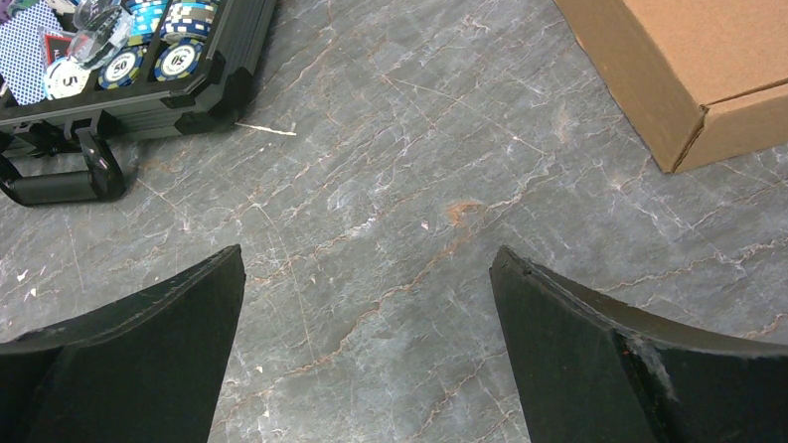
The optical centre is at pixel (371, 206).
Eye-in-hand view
Q: Please determine the vector pointing from the gripper's fingertips to the poker chip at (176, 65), with components in m along the camera axes (x forward, y right, z up).
A: 0.153, -0.137, 0.117
